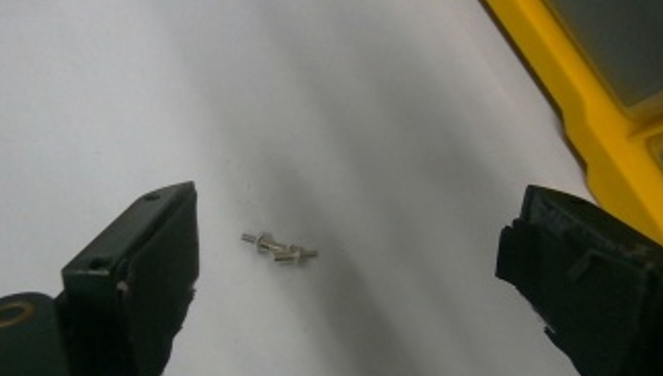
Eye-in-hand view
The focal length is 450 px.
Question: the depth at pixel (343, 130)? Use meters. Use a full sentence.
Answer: The camera sees pixel (343, 130) at a depth of 0.197m.

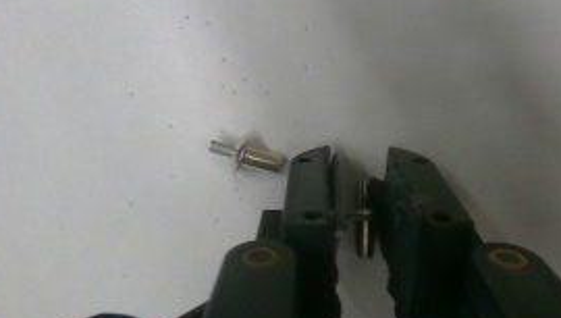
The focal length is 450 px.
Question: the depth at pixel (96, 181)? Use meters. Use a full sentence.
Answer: The camera sees pixel (96, 181) at a depth of 0.115m.

